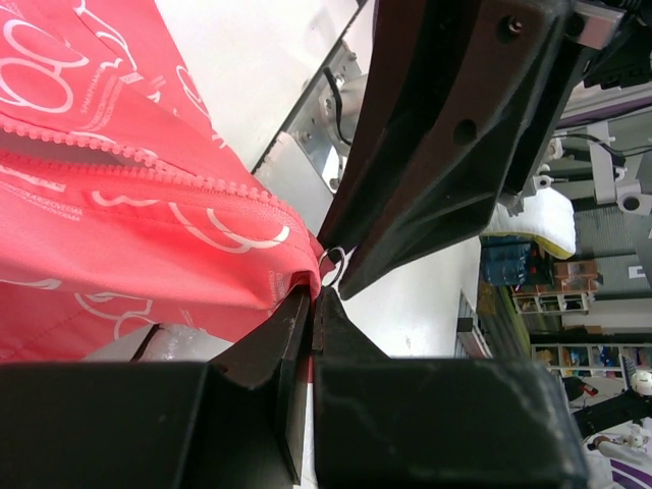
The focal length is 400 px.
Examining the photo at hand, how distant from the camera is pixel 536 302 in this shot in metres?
5.459

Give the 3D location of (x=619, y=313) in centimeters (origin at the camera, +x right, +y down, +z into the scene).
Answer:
(371.3, 80.5, 501.6)

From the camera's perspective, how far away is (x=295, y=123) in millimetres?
394

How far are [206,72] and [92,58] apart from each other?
0.355 ft

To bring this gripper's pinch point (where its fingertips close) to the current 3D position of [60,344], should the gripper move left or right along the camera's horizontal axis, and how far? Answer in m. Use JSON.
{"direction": "left", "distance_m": 0.126}

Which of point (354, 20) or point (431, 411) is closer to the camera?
point (431, 411)

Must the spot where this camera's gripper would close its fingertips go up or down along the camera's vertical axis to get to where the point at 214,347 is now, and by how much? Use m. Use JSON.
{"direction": "down", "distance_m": 0.051}

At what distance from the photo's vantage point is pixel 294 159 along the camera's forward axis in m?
0.385

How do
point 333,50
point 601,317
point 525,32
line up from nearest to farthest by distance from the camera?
point 525,32, point 333,50, point 601,317

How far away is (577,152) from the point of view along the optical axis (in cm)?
125.4

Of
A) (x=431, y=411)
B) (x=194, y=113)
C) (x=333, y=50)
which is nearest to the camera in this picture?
(x=431, y=411)

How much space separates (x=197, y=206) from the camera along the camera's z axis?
142 millimetres

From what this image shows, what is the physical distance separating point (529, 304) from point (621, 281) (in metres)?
1.118

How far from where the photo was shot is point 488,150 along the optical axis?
0.147m

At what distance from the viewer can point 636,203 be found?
2.246 ft

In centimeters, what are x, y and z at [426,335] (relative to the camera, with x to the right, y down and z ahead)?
(15.1, 13.3, 61.7)

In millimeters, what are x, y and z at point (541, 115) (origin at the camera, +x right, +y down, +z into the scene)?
(85, -54, 158)

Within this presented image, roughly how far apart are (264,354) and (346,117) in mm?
394

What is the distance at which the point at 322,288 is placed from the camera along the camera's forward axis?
137mm

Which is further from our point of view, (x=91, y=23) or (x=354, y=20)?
(x=354, y=20)

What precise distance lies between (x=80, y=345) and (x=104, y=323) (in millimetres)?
15

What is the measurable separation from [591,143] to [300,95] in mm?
564

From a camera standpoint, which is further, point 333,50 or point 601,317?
point 601,317

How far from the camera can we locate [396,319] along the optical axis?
0.534 meters

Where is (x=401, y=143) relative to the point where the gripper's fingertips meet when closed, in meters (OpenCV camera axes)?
(0.035, -0.059, 0.010)

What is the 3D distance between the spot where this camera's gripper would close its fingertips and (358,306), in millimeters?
306

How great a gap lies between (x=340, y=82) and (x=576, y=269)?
583.2 centimetres
